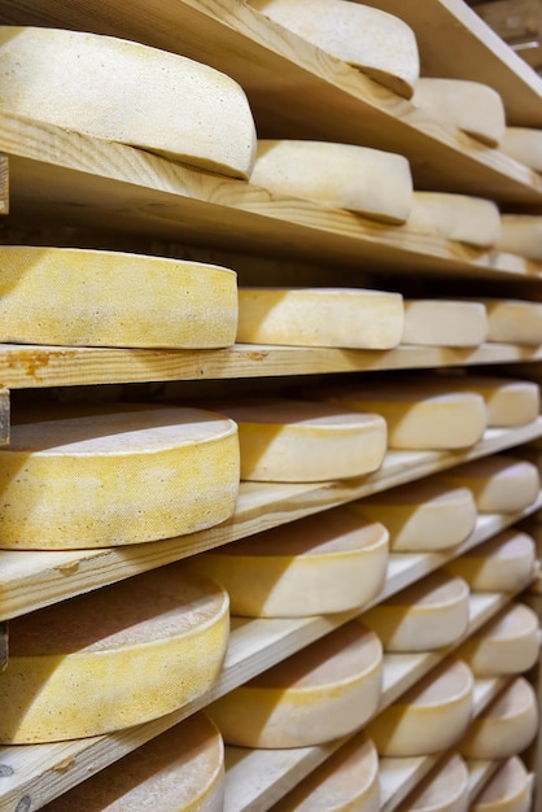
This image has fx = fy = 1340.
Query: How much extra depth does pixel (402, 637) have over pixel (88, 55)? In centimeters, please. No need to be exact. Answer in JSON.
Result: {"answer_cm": 97}
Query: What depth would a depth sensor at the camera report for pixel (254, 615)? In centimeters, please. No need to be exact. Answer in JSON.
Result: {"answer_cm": 215}
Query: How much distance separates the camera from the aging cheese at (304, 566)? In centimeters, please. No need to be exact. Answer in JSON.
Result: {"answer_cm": 216}
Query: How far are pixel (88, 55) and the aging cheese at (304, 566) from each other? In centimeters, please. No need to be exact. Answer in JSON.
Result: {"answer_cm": 91}
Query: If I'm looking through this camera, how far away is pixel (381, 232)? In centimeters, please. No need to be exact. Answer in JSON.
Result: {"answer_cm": 220}
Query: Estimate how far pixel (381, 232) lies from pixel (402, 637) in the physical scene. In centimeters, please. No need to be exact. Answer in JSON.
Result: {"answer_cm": 84}
